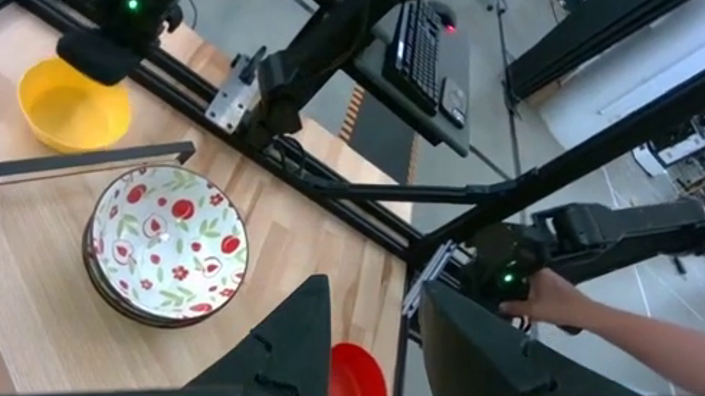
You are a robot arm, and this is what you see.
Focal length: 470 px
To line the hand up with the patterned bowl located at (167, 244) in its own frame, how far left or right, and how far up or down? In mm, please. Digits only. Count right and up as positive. -154, -97
